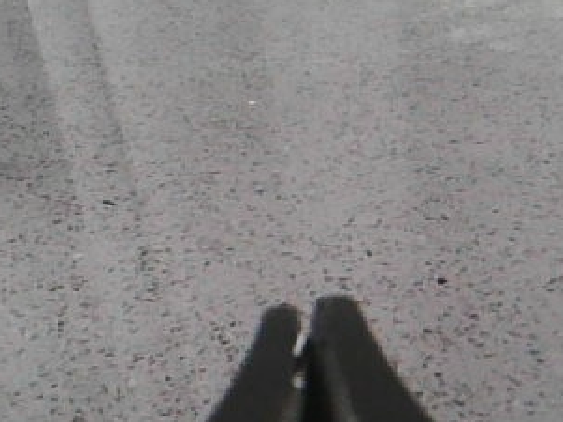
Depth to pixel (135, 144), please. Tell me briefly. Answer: Around 376 millimetres.
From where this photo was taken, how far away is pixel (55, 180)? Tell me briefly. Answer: Approximately 352 millimetres.
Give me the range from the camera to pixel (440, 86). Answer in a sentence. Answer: I'd estimate 408 millimetres.
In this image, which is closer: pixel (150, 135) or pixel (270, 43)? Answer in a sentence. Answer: I'd say pixel (150, 135).
